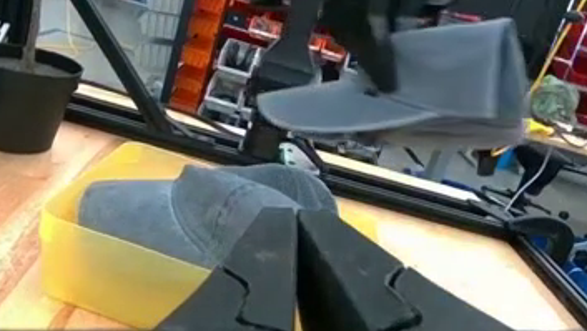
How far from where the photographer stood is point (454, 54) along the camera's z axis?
361 mm

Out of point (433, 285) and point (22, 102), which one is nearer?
point (433, 285)

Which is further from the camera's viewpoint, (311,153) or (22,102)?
(311,153)

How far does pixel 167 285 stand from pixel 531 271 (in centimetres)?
48.8

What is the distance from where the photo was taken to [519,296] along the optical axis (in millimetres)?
603

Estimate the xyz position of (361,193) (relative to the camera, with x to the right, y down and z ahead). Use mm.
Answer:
(87, 36, 721)

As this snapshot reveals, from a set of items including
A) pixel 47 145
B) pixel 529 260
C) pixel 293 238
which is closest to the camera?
pixel 293 238

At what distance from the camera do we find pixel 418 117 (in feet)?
1.204

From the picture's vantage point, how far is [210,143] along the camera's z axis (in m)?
0.686

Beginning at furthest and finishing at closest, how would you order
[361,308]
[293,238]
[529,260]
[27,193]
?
[529,260]
[27,193]
[293,238]
[361,308]

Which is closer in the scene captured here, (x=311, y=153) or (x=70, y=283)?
(x=70, y=283)

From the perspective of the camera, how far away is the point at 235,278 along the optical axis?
0.233 ft

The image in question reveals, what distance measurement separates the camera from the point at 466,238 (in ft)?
2.325

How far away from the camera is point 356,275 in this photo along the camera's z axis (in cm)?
7.4

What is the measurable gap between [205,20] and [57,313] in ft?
6.927

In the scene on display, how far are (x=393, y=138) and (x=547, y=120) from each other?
7.497ft

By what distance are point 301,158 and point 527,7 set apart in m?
3.351

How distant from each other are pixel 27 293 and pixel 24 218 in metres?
0.099

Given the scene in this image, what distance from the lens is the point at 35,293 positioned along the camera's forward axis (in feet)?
1.201

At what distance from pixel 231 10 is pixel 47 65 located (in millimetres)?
1788

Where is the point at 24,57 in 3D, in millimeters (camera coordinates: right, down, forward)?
(-297, -119, 555)

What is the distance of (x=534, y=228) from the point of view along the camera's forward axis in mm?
739

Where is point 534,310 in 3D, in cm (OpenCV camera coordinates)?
(24.6, 14.7, 58.5)
